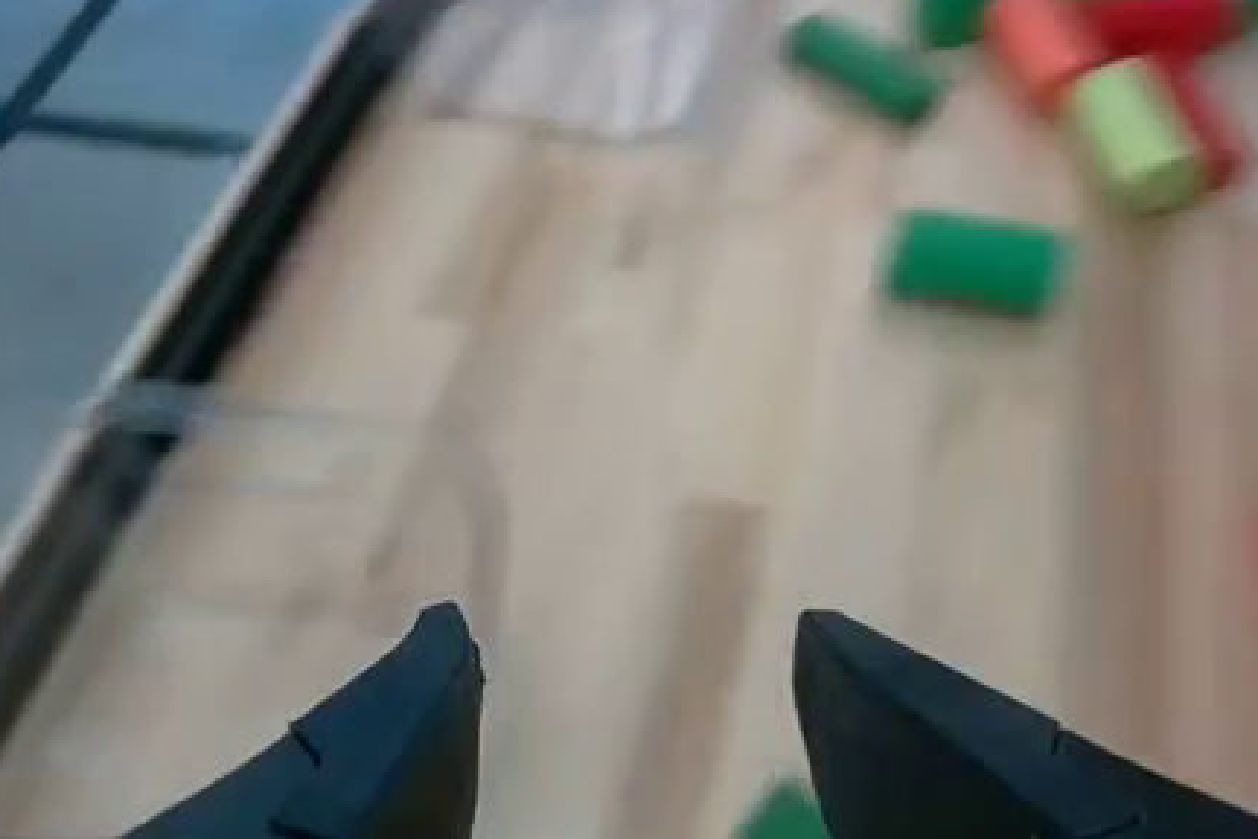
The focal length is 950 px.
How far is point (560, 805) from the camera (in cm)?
28.6
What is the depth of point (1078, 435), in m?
0.332
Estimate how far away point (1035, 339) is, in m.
0.354
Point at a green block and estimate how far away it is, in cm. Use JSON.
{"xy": [1119, 109], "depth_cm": 37.5}
